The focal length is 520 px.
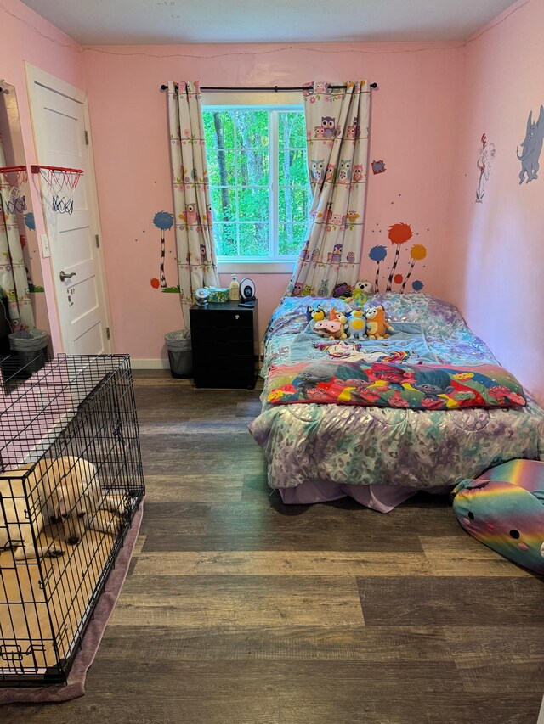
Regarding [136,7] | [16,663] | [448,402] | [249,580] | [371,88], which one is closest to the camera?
[16,663]

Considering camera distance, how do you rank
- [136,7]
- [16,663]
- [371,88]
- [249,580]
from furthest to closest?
1. [371,88]
2. [136,7]
3. [249,580]
4. [16,663]

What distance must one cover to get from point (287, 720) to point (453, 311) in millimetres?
3082

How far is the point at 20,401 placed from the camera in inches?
95.2

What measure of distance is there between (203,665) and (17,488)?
42.9 inches

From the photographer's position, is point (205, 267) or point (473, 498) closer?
point (473, 498)

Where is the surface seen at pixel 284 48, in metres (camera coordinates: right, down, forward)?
(0.09, -2.32, 3.88)

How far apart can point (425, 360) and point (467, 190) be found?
1500mm

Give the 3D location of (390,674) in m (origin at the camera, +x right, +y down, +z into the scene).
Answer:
(0.40, 1.05, 1.76)

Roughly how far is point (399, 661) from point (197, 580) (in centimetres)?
84

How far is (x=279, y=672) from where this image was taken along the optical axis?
177 centimetres

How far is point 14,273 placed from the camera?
3.03 metres

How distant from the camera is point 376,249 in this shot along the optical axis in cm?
430

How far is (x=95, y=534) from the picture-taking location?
91.6 inches

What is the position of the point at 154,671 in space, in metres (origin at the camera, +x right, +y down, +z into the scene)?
(-0.40, 1.05, 1.77)

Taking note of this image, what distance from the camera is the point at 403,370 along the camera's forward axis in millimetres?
2844

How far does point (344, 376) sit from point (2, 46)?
254 centimetres

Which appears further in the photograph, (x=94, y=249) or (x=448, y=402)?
(x=94, y=249)

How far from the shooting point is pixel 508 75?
10.3ft

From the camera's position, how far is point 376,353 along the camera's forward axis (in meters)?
3.30

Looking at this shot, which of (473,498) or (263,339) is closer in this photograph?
(473,498)

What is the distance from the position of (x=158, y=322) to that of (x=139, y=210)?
95 centimetres

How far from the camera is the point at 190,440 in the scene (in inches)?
131
